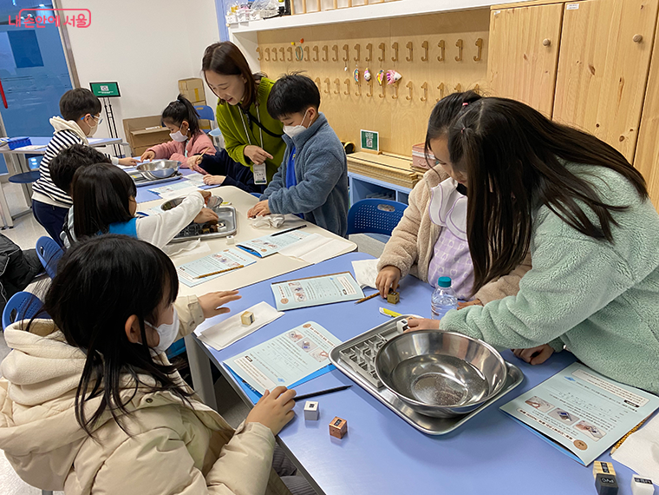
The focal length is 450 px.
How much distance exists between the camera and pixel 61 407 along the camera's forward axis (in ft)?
2.56

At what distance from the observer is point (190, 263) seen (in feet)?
5.86

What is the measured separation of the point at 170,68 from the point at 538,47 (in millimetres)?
5361

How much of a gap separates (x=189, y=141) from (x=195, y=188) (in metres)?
0.92

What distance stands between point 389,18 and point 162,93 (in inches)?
153

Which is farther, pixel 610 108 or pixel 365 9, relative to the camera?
pixel 365 9

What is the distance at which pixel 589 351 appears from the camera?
1.02m

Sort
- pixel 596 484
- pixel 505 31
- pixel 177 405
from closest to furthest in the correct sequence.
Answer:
pixel 596 484 < pixel 177 405 < pixel 505 31

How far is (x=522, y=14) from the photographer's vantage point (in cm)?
230

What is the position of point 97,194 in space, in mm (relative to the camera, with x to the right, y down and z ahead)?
(-865, -196, 1690)

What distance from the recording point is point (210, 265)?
1752mm

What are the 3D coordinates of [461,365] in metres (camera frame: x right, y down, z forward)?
(0.31, 0.27, 1.06)

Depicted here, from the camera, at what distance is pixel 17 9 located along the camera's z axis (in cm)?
524

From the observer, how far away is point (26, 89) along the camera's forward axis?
551 centimetres

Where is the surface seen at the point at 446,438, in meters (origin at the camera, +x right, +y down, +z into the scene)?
(0.23, 0.37, 0.89)

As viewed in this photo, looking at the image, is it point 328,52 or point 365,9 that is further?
point 328,52

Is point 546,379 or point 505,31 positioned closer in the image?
point 546,379

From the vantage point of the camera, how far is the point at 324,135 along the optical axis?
204 cm

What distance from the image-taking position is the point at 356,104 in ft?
13.9

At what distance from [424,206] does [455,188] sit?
0.50 ft

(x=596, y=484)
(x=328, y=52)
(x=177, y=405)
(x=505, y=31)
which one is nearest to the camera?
(x=596, y=484)

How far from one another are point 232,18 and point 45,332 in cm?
470

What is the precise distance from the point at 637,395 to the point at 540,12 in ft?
6.46
